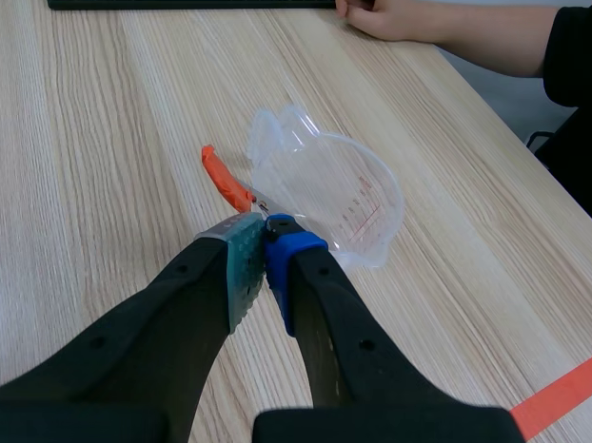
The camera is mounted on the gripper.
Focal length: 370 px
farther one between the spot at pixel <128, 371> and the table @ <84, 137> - the table @ <84, 137>
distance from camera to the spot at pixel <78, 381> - 5.6 centimeters
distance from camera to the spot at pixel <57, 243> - 25.8 centimeters
